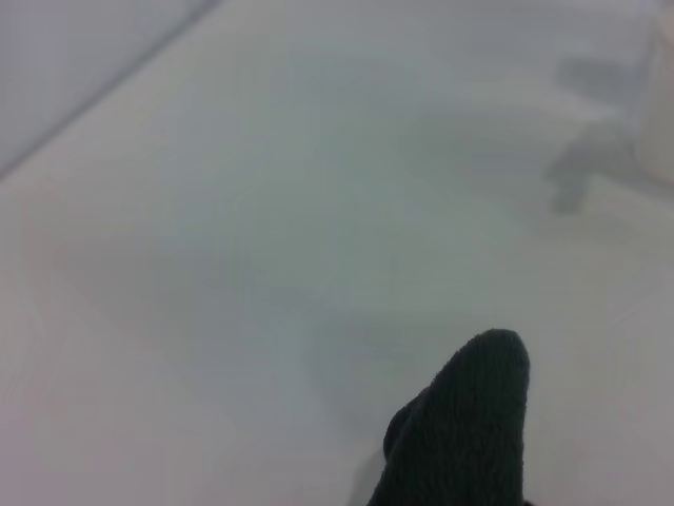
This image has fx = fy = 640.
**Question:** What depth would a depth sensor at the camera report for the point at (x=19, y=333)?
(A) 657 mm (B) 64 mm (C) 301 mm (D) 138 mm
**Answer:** C

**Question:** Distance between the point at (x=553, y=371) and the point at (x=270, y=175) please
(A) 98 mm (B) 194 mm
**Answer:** B

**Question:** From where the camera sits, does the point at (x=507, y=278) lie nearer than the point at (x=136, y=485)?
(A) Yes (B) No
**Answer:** B

